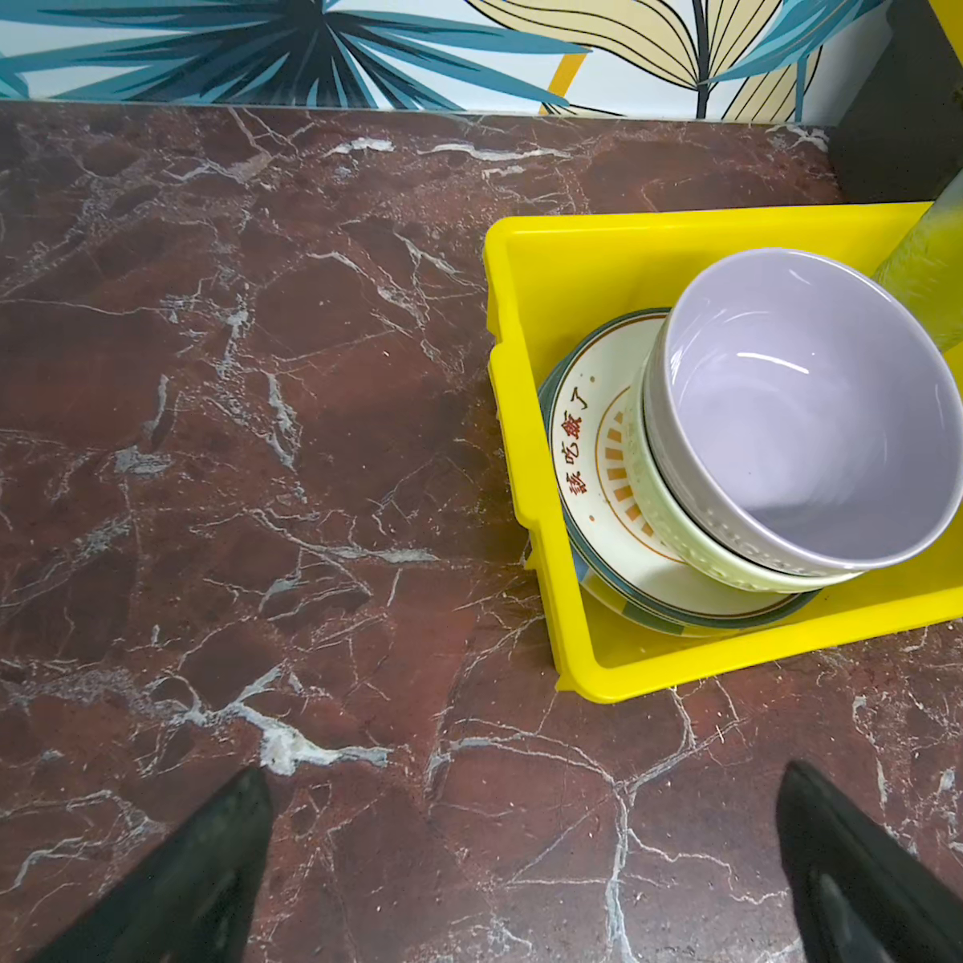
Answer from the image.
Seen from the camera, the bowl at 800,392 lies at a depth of 0.311 m.
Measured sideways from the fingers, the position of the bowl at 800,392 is 0.162 m to the right.
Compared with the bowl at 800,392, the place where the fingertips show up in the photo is lower.
